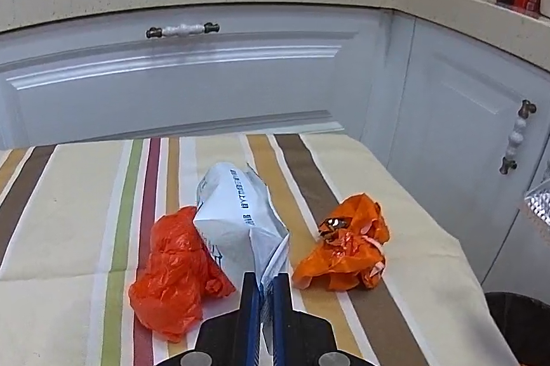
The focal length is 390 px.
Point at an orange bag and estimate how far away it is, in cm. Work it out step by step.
Location: (348, 254)
Endpoints: (329, 289), (377, 203)
Size in pixels = sqrt((377 - 329)**2 + (289 - 203)**2) = 98 px
Real size ~ 6.4 cm
Distance = focal length * real size / size in pixels = 390 * 6.4 / 98 = 25.5 cm
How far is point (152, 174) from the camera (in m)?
0.368
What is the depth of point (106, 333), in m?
0.216
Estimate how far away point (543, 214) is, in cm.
15.8
